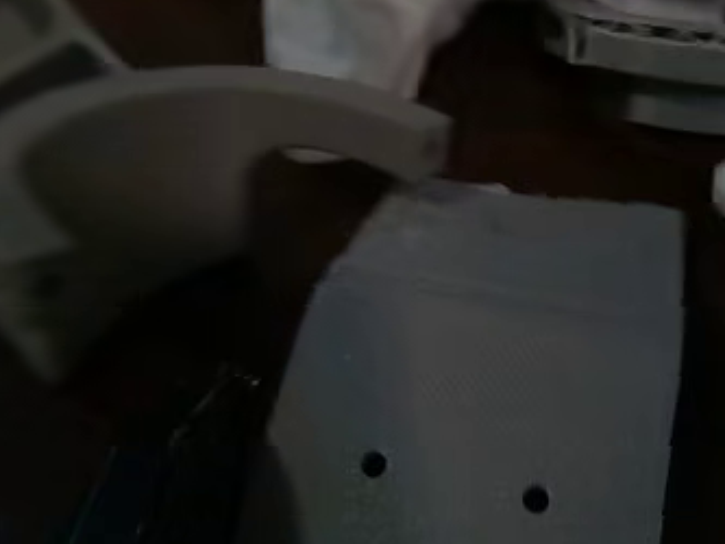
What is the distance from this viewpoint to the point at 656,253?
112 mm

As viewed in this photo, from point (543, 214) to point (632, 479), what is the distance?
0.135 feet

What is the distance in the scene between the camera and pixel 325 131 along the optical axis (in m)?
0.13

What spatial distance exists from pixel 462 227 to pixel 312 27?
0.07 metres

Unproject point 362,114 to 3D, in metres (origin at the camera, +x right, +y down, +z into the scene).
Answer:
(0.000, -0.023, 0.128)

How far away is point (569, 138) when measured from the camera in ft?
0.56

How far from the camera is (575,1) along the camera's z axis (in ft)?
0.60

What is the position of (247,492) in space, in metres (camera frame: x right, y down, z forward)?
(-0.013, 0.025, 0.101)

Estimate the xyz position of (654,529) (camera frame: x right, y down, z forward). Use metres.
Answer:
(0.031, 0.027, 0.091)

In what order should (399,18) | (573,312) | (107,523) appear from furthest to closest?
1. (399,18)
2. (573,312)
3. (107,523)

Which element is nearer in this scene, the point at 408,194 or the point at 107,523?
the point at 107,523

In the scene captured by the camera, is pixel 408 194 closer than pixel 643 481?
No

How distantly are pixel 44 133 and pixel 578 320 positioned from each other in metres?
0.07

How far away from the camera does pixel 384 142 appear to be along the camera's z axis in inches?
5.10

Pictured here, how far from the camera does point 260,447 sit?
0.10m

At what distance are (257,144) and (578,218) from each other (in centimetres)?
4.7

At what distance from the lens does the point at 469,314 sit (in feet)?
0.36

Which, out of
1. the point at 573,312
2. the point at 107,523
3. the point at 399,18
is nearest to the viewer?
the point at 107,523

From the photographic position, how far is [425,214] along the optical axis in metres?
0.12

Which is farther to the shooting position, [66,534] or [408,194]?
[408,194]

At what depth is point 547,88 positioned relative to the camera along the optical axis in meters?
0.18

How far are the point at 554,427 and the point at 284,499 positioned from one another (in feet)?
0.10
